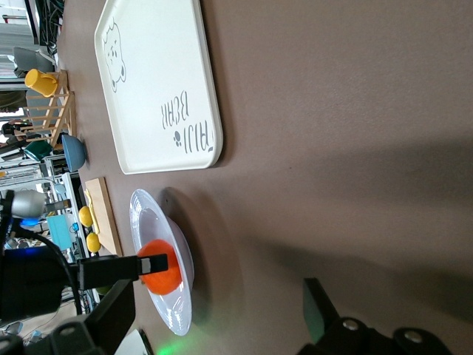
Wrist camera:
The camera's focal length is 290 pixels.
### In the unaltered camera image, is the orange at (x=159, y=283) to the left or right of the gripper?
left

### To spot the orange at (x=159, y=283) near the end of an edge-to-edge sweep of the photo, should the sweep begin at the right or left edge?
right

